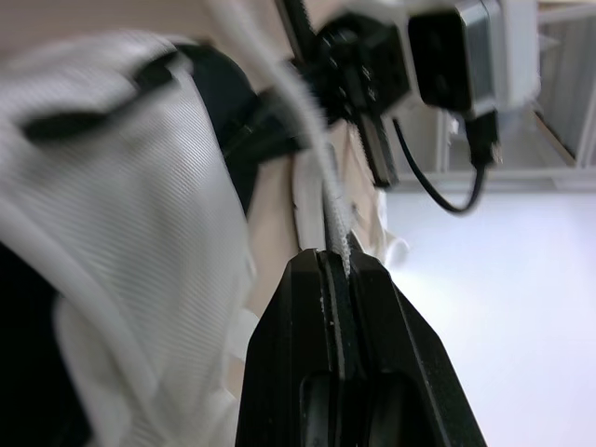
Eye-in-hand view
The estimated depth of the spot at (237, 139) from the camera is 6 inches.
By my estimate, the spot at (165, 180) is 4 inches from the camera.
Of the spot at (305, 229) and the spot at (156, 218), the one with the larger depth is the spot at (305, 229).
The estimated depth of the spot at (58, 164) from the camera is 3 inches.
From the lens, the spot at (255, 144) is about 6 inches away.
From the lens, the spot at (369, 108) is about 7 inches away.
The spot at (165, 180) lies at a distance from the spot at (58, 164) of about 1 inch.
The vector from the spot at (237, 139) to the spot at (156, 218) has a length of 3 inches.
